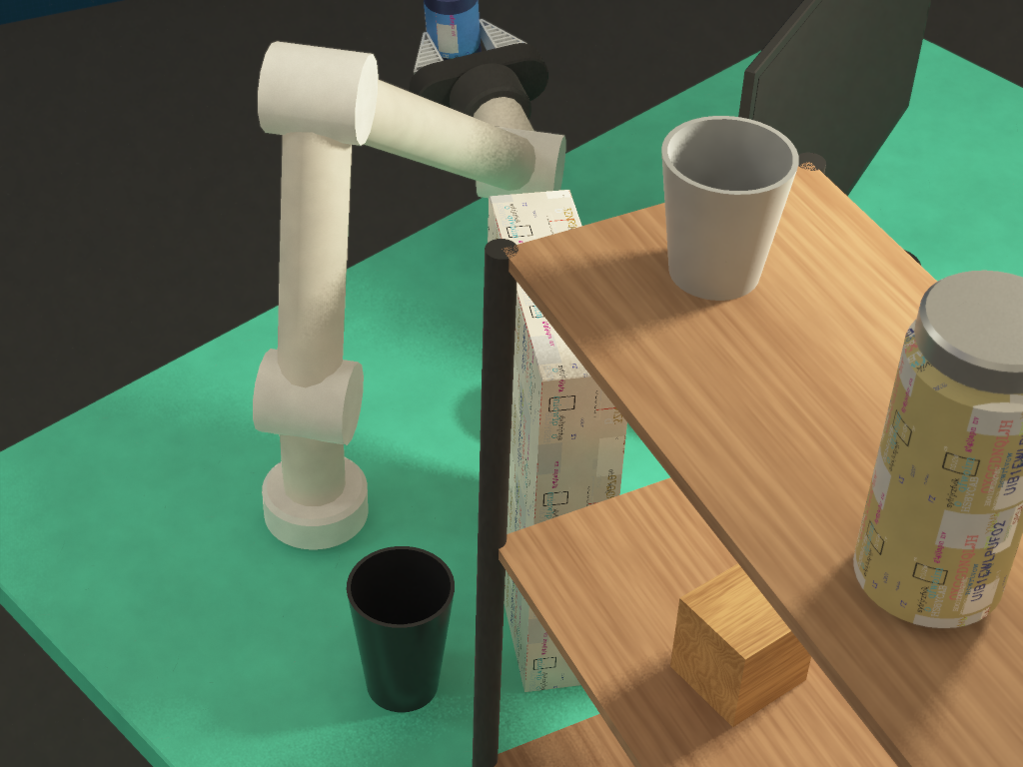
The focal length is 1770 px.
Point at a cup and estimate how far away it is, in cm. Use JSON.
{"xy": [401, 598], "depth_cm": 129.4}
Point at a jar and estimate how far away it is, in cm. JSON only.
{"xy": [950, 458], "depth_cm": 68.9}
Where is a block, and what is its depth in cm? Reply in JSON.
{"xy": [735, 647], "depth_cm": 96.5}
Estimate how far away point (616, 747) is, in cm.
126.5
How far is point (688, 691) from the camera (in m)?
1.02
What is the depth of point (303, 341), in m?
1.30
